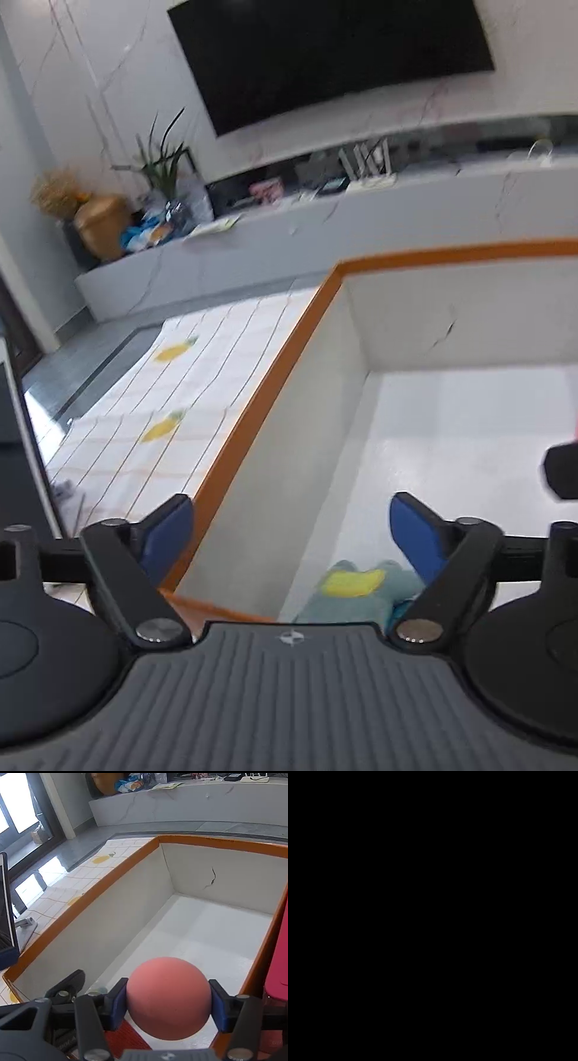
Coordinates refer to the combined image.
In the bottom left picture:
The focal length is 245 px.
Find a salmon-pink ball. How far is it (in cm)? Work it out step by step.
Location: (168, 1002)
Endpoints: (127, 998), (211, 998)
Span in pixels = 211 − 127 = 84 px
Real span ≈ 4.2 cm
Depth = focal length × real span / span in pixels = 245 × 4.2 / 84 = 12.2 cm
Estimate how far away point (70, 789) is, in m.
2.121
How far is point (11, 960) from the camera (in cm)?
19.7
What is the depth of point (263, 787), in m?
1.320
